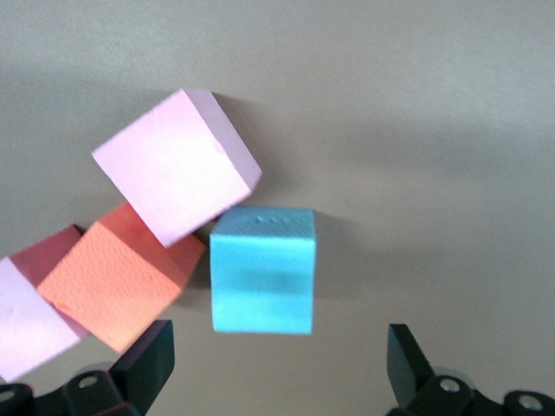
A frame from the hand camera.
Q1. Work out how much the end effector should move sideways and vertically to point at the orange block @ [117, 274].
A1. 96 mm to the left; 19 mm up

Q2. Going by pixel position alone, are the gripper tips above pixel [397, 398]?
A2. yes

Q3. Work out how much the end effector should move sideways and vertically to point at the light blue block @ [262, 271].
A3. 13 mm to the left; 20 mm up

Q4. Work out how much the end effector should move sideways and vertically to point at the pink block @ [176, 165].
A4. 56 mm to the left; 80 mm up

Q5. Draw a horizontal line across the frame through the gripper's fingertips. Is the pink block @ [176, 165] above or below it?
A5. above

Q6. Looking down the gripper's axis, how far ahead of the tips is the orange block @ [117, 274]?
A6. 43 mm

